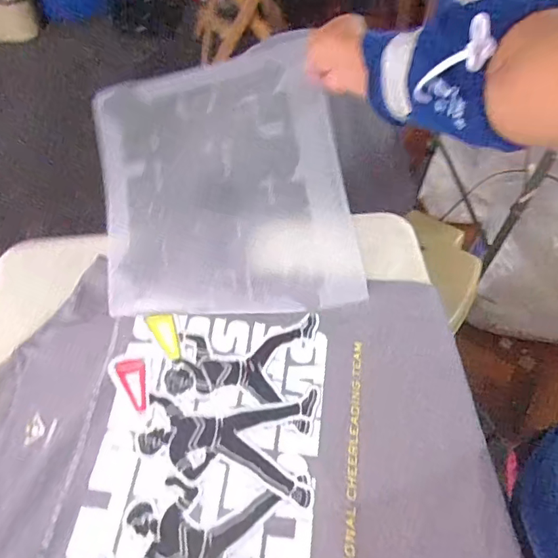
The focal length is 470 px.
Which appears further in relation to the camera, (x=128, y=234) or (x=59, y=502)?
(x=128, y=234)

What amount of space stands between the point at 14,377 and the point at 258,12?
1960 millimetres

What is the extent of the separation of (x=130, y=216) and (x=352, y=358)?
34.5 centimetres

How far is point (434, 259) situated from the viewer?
1081 mm

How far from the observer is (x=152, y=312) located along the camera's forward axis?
59.4 cm

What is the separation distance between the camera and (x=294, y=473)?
1.661ft

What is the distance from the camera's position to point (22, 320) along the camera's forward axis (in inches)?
25.07

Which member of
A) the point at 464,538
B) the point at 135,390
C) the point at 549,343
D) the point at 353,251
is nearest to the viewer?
the point at 464,538

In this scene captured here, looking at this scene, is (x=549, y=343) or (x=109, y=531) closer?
(x=109, y=531)

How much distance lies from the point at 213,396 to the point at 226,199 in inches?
9.94

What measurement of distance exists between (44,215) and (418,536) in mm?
2456

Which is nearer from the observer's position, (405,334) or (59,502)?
(59,502)

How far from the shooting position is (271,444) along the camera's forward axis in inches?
20.49

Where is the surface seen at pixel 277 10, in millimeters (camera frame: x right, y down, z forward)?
(-7, -1213, 2126)

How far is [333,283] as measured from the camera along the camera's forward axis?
2.015 feet

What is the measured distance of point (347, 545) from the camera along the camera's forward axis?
0.468m

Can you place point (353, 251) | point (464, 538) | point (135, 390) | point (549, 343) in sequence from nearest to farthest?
point (464, 538), point (135, 390), point (353, 251), point (549, 343)

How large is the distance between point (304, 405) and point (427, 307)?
20.9 centimetres

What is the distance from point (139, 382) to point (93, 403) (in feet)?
0.179

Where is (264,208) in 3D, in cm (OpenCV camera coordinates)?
(-1.9, -9.3, 61.8)

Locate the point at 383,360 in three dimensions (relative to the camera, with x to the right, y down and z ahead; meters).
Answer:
(0.129, 0.100, 0.579)

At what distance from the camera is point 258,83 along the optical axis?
62.7cm

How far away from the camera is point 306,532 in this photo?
0.475 meters
